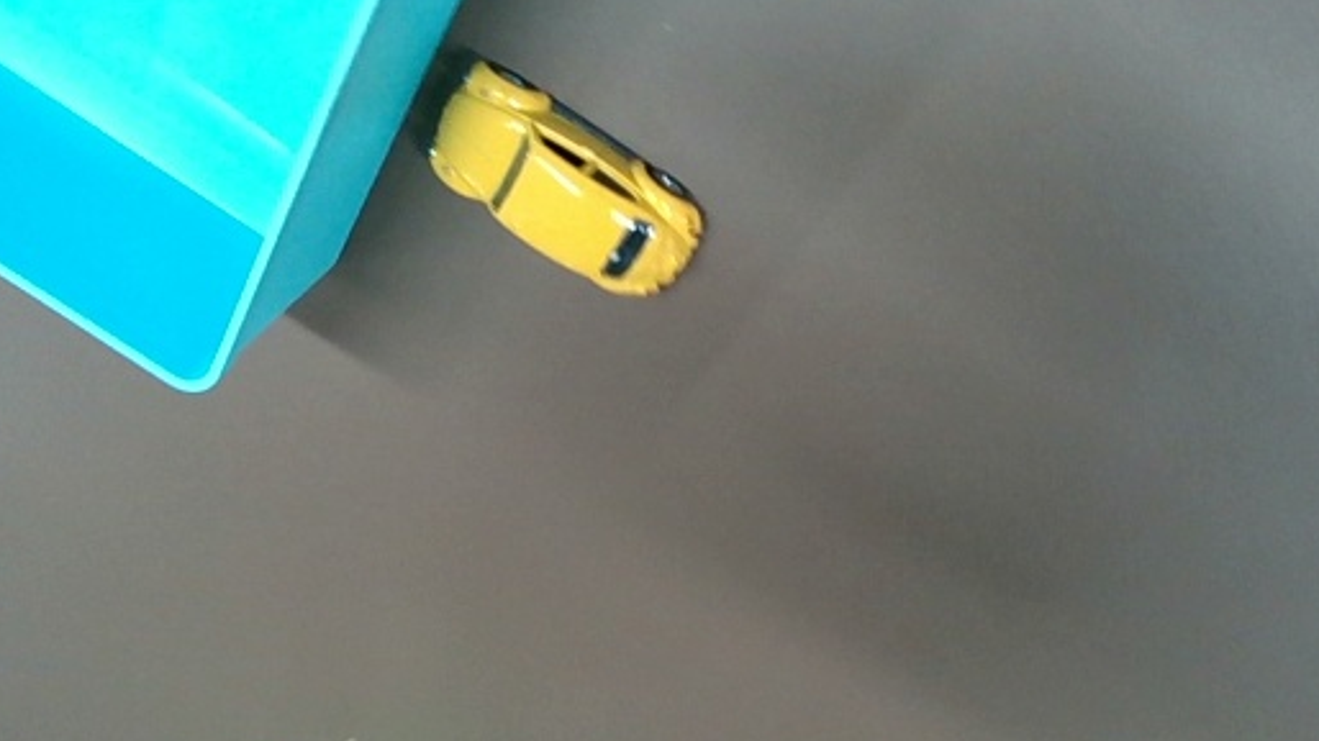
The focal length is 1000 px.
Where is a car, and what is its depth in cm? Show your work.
Location: (568, 211)
Edges: (518, 239), (594, 126)
Size in pixels = sqrt((594 - 518)**2 + (239 - 126)**2) = 136 px
Actual size ~ 5.2 cm
Depth = focal length * actual size / size in pixels = 1000 * 5.2 / 136 = 38.2 cm
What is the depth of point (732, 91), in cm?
36.3
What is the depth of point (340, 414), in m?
0.46
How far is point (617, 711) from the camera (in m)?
0.52
